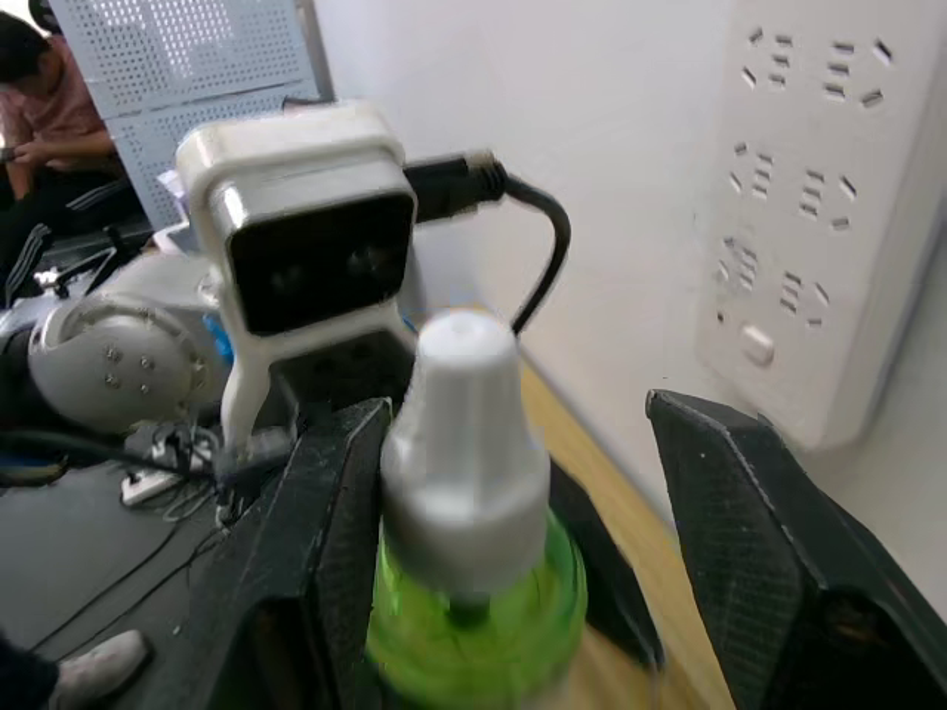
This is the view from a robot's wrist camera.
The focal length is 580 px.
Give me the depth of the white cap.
7.9 centimetres
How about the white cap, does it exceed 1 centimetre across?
Yes
